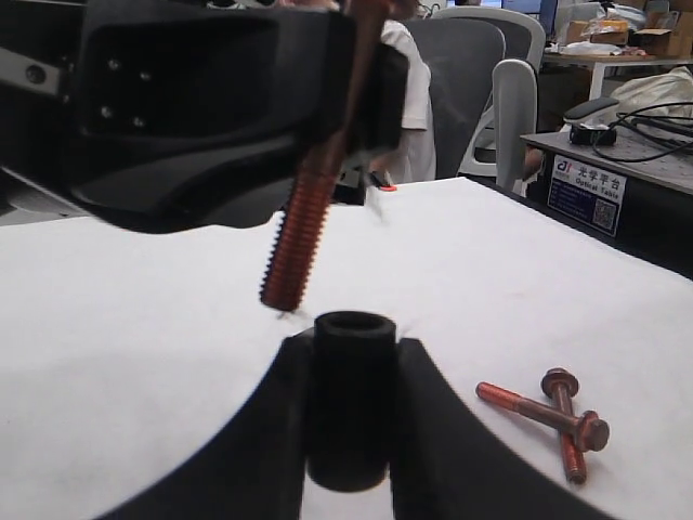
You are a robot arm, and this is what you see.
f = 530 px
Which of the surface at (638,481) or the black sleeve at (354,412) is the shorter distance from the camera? The black sleeve at (354,412).
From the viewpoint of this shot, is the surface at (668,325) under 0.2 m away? Nope.
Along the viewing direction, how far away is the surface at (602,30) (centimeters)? 321.3 cm.
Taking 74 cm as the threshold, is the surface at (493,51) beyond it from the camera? Yep.
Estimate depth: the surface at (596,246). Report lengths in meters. 0.514 m.
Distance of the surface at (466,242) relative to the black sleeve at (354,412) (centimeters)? 44.2 cm.
